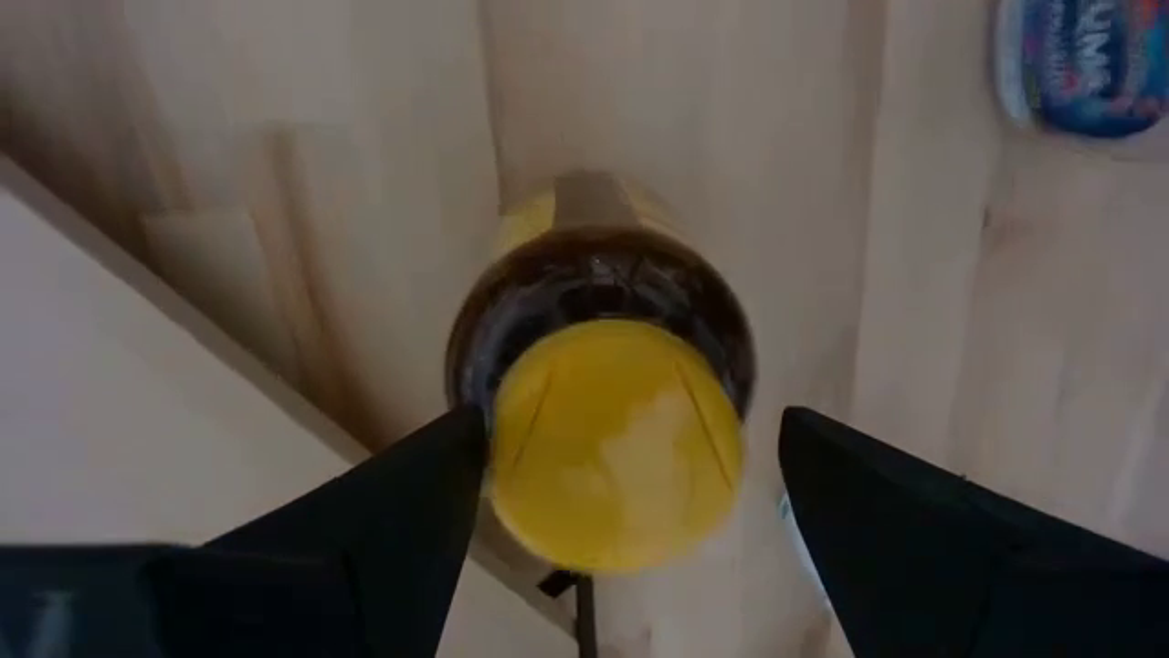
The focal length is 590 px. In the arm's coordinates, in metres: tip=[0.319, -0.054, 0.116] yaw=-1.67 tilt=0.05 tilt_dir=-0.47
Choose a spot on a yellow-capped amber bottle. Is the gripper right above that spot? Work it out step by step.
Yellow-capped amber bottle: at (612, 439)
Where the gripper would land: (643, 436)
Gap right in the image ≈ -0.006 m
Gap up in the image ≈ 0.005 m
Image right, in the arm's axes = (cos(yaw), sin(yaw)) = (cos(-1.67), sin(-1.67)) = (-0.099, -0.995)
Image up, in the arm's axes = (-sin(yaw), cos(yaw)) = (0.995, -0.099)
Move = gap right · image right + gap up · image up = -0.006 · (-0.099, -0.995) + 0.005 · (0.995, -0.099) = (0.006, 0.005) m
New position = tip + move = (0.319, -0.054) + (0.006, 0.005) = (0.325, -0.049) m
Length of the move = √(0.006² + 0.005²) = 0.008 m
Lined up (within 0.02 m)? 0.008 < 0.02, so yes
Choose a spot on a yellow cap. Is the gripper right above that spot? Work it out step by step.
Yellow cap: at (530, 448)
Where the gripper would land: (643, 436)
Gap right in the image ≈ -0.019 m
Gap up in the image ≈ 0.003 m
Image right, in the arm's axes = (cos(yaw), sin(yaw)) = (cos(-1.67), sin(-1.67)) = (-0.099, -0.995)
Image up, in the arm's axes = (-sin(yaw), cos(yaw)) = (0.995, -0.099)
Move = gap right · image right + gap up · image up = -0.019 · (-0.099, -0.995) + 0.003 · (0.995, -0.099) = (0.005, 0.019) m
New position = tip + move = (0.319, -0.054) + (0.005, 0.019) = (0.324, -0.035) m
Length of the move = √(0.005² + 0.019²) = 0.01965 m
Lined up (within 0.02 m)? 0.01965 < 0.02, so yes
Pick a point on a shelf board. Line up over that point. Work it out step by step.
Shelf board: at (110, 366)
Where the gripper would land: (643, 436)
Gap right in the image ≈ -0.163 m
Gap up in the image ≈ -0.014 m, ignoring height (the point only appears above the landing spot because of the viewpoint)
Image right, in the arm's axes = (cos(yaw), sin(yaw)) = (cos(-1.67), sin(-1.67)) = (-0.099, -0.995)
Image up, in the arm's axes = (-sin(yaw), cos(yaw)) = (0.995, -0.099)
Move = gap right · image right + gap up · image up = -0.163 · (-0.099, -0.995) + (-0.014) · (0.995, -0.099) = (0.002, 0.164) m
New position = tip + move = (0.319, -0.054) + (0.002, 0.164) = (0.321, 0.110) m
Length of the move = √(0.002² + 0.164²) = 0.164 m
Lined up before the move (within 0.02 m)? 0.164 ≥ 0.02, so no
